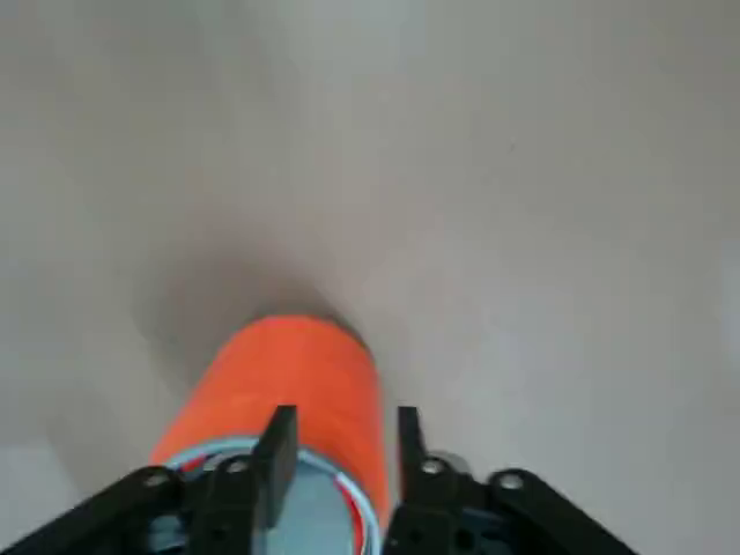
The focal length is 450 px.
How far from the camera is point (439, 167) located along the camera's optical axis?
0.40 meters

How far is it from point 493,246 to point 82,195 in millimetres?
375

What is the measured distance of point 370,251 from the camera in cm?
41.9

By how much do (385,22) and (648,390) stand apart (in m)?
0.44

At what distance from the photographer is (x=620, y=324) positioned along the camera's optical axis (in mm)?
449

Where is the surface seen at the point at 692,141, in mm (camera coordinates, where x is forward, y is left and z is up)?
(401, -289, 128)

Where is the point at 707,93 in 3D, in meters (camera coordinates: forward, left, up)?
(0.388, -0.292, 0.167)

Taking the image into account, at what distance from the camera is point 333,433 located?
233mm

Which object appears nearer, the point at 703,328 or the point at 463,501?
the point at 463,501

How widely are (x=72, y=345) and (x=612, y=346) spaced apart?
53.8 cm

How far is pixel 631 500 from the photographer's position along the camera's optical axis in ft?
1.67

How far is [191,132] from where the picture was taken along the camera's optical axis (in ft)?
1.26

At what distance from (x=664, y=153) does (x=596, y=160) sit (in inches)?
2.49

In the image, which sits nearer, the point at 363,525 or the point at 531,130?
the point at 363,525

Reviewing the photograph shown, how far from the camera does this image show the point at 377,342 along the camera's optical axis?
44.3 cm

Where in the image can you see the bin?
[288, 371]

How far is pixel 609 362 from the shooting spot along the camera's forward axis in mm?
460

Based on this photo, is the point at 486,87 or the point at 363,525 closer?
the point at 363,525
